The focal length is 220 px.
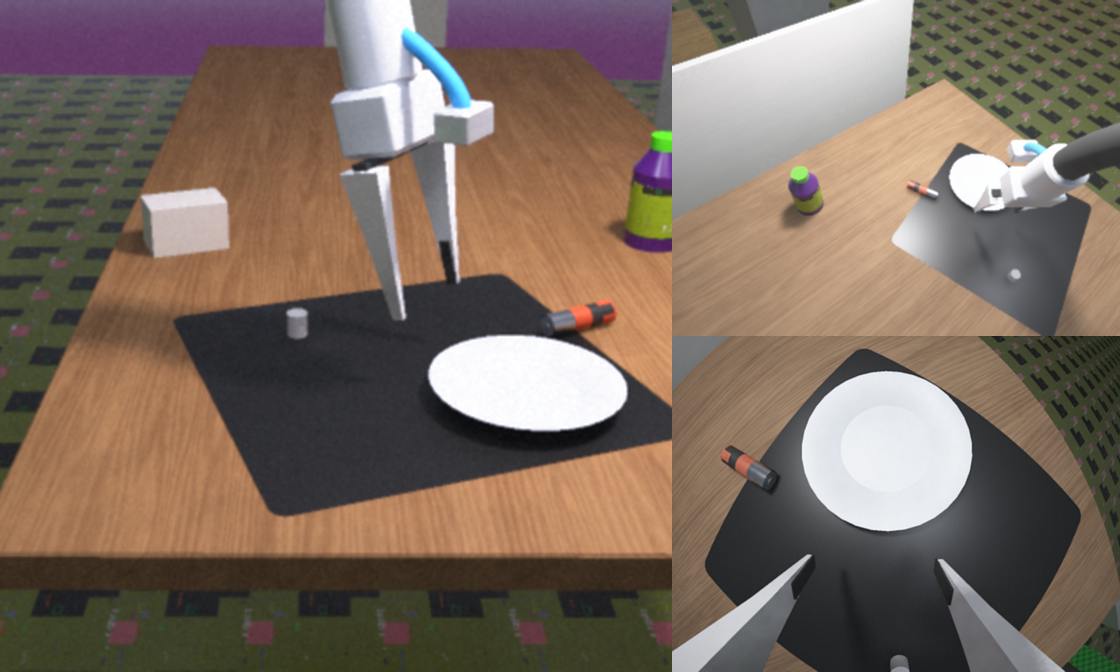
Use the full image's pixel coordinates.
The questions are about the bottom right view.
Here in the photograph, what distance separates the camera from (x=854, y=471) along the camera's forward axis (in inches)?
7.60

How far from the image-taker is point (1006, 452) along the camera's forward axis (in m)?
0.20

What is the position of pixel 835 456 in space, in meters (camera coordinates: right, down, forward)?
(-0.055, -0.043, 0.190)

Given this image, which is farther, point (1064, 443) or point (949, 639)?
point (1064, 443)

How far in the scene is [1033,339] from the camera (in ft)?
3.66

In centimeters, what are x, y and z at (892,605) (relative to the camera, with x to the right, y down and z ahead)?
(-0.2, 9.4, 18.9)

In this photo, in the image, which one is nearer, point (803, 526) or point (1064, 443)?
point (803, 526)

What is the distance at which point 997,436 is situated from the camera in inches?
8.12

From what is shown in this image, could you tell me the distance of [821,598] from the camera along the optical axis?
186 millimetres

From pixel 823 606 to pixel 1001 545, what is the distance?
0.18m

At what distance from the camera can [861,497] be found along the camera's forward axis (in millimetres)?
186

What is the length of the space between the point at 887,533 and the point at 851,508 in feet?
0.13

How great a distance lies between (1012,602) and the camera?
0.19 m

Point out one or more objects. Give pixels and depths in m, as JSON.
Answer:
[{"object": "cylinder", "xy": [899, 664], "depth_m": 0.167}, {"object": "battery", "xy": [749, 468], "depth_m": 0.172}, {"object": "plate", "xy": [887, 451], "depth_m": 0.196}]

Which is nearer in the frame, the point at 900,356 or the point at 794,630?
the point at 794,630

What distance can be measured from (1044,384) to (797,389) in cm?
155.5

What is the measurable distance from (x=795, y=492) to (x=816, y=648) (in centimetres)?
16.2

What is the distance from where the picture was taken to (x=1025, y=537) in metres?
0.20
